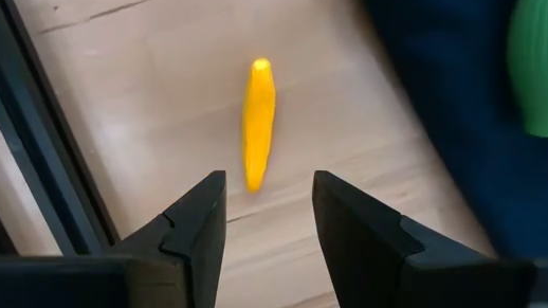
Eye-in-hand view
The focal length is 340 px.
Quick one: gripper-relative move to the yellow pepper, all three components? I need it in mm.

3 to the left / 12 up / 63 forward

